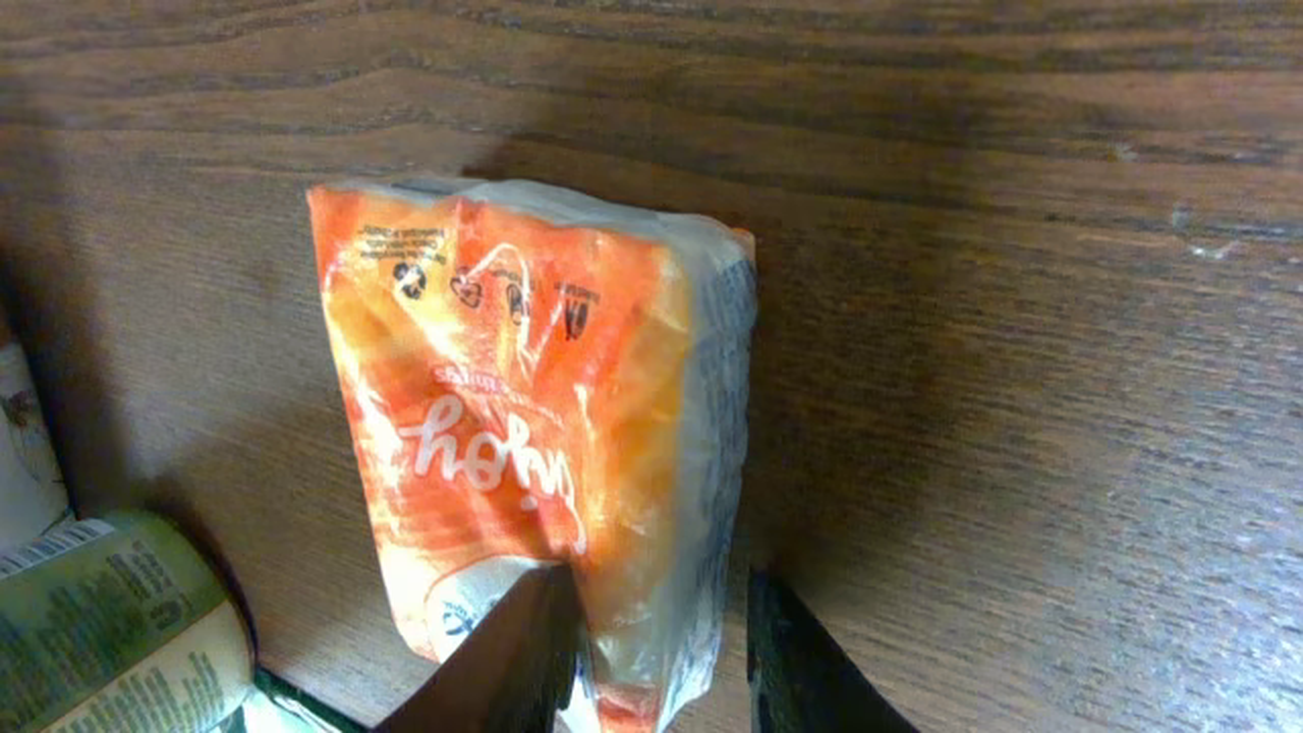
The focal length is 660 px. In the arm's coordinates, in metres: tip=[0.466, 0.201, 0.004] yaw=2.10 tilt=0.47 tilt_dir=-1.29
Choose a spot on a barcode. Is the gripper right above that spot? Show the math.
Barcode: at (88, 530)
Going straight down, the gripper lands at: (644, 607)
Gap right in the image ≈ -0.156 m
Gap up in the image ≈ -0.028 m (measured in the arm's xy plane; from this camera angle, the point appears above the landing spot)
Image right, in the arm's axes = (cos(yaw), sin(yaw)) = (cos(2.10), sin(2.10)) = (-0.505, 0.863)
Image up, in the arm's axes = (-sin(yaw), cos(yaw)) = (-0.863, -0.505)
Move = gap right × image right + gap up × image up = -0.156 × (-0.505, 0.863) + (-0.028) × (-0.863, -0.505) = (0.103, -0.120) m
Goal = tip + move = (0.466, 0.201) + (0.103, -0.120) = (0.569, 0.081) m
Distance to move = √(0.103² + (-0.120)²) = 0.158 m
Lined up (within 0.02 m)? 0.158 ≥ 0.02, so no
